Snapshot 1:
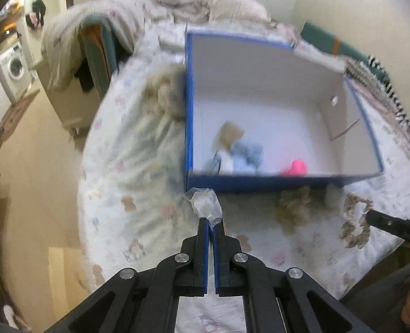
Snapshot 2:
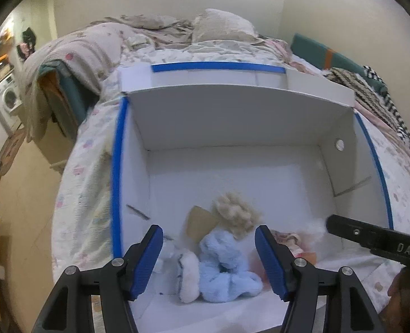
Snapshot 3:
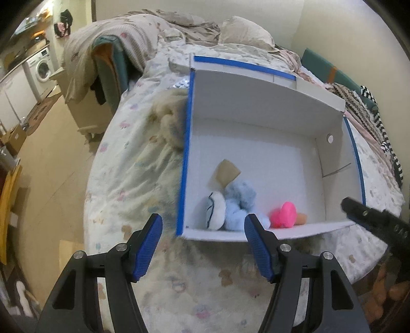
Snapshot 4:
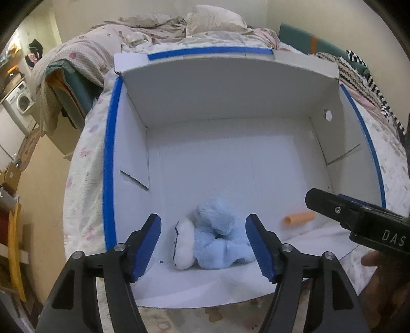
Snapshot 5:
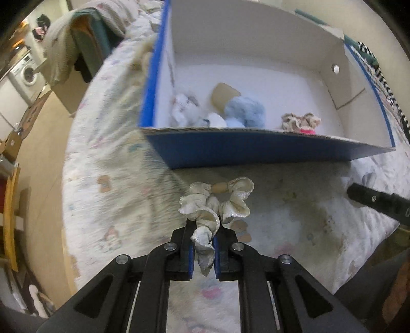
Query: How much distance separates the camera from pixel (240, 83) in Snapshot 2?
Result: 380 mm.
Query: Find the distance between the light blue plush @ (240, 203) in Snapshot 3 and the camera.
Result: 240 mm.
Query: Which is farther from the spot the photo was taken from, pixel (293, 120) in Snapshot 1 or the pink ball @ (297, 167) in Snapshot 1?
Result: Pixel (293, 120) in Snapshot 1.
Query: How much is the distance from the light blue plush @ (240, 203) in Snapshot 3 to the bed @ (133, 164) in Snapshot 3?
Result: 212 mm.
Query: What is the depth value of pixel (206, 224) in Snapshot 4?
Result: 180 mm.
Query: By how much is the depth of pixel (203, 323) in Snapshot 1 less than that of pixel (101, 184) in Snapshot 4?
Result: 85 mm.
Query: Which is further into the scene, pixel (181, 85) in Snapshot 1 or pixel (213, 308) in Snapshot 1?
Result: Pixel (181, 85) in Snapshot 1.
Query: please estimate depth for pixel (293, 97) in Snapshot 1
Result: 363 mm.
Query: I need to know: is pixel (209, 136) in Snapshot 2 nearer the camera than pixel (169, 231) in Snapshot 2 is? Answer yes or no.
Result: No.
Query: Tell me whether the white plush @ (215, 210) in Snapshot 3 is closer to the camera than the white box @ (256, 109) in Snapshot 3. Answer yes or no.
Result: Yes.
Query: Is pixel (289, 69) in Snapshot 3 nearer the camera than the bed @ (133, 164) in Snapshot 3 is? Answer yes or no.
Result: No.
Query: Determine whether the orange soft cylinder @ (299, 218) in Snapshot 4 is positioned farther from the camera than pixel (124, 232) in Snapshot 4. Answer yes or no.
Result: Yes.
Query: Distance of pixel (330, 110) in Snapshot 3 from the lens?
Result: 234 mm.
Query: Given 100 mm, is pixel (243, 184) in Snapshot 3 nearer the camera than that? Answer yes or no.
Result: No.
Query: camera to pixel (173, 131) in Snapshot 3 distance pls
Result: 286 mm.
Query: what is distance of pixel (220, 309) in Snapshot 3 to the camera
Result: 175 mm.
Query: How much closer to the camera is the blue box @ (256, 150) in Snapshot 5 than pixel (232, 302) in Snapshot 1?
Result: 56 mm.
